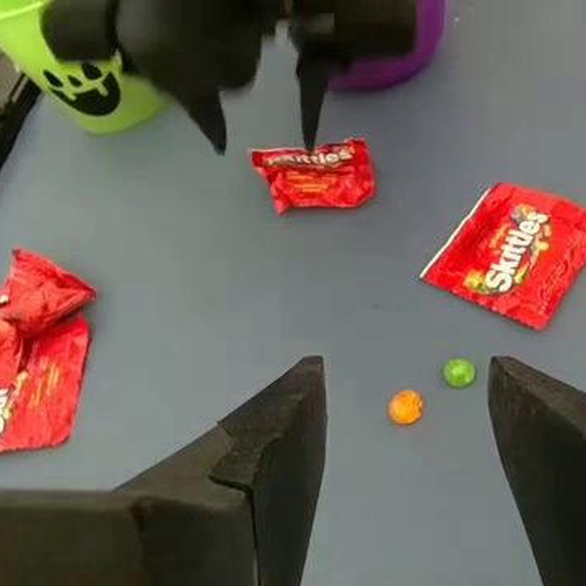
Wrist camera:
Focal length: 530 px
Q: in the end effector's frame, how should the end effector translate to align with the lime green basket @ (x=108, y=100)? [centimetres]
22.3 to the left and 6.2 up

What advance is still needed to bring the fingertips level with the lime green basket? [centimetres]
37.1

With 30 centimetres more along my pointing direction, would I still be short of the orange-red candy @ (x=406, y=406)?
No

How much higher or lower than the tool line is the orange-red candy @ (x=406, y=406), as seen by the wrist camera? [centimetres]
7.8 down

